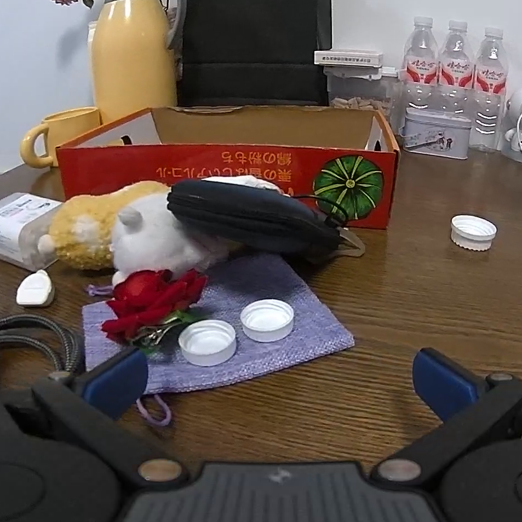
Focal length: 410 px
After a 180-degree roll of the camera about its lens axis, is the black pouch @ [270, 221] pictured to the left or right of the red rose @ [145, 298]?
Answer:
left
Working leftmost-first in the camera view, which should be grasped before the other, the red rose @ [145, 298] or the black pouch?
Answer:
the red rose
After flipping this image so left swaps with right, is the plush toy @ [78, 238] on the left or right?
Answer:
right
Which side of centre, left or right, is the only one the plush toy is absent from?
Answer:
right
